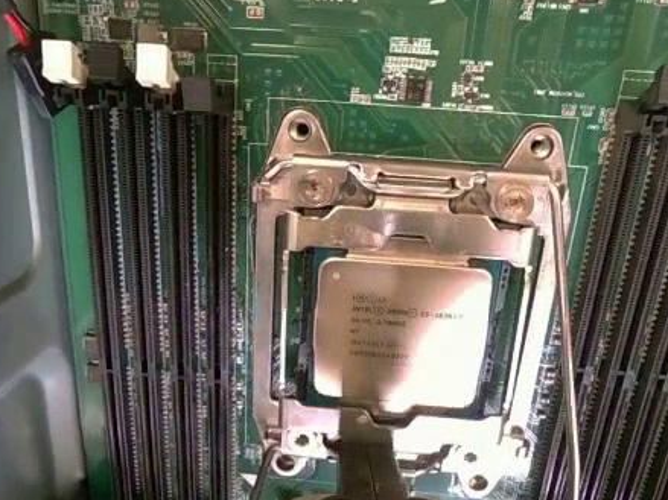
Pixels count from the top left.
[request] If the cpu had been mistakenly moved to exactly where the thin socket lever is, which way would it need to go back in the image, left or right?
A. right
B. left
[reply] B
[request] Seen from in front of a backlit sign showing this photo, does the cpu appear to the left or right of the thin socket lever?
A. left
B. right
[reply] A
